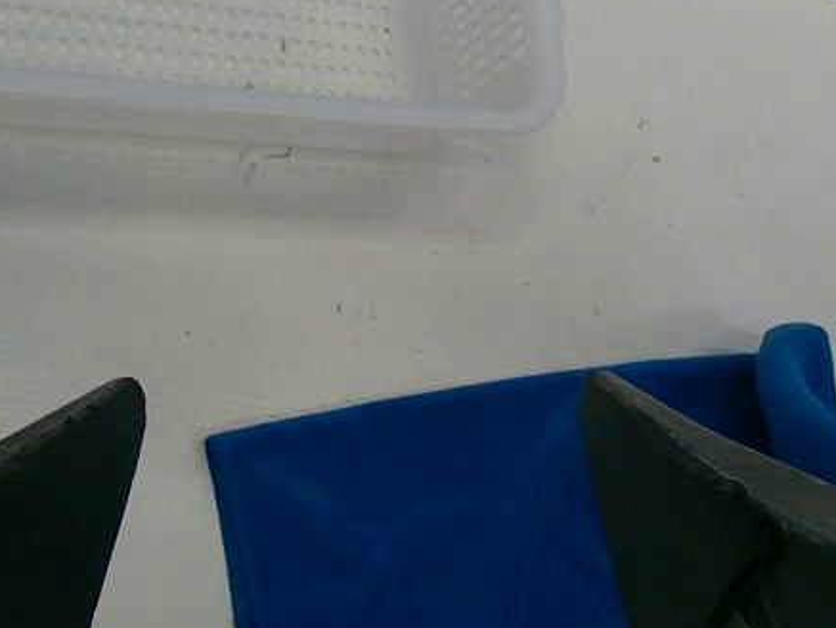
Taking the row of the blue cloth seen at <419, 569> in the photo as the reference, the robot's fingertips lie above it.
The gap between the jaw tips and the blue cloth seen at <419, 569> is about 24.1 centimeters.
